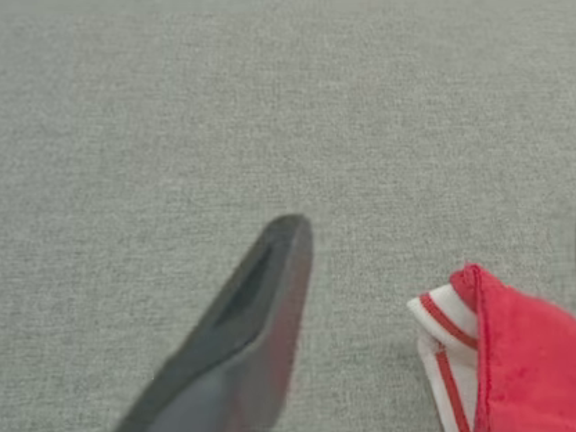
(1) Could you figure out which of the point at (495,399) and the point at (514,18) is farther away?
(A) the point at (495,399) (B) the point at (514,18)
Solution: B
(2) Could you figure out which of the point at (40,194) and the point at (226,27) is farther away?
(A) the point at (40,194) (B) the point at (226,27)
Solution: B
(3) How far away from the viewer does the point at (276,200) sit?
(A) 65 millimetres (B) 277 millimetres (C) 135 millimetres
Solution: B
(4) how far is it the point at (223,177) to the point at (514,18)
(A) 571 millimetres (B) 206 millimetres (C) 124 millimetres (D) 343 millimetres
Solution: B
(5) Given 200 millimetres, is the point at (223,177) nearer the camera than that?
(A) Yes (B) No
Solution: B
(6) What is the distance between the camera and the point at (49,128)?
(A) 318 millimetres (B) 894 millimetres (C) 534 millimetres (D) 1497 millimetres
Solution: A
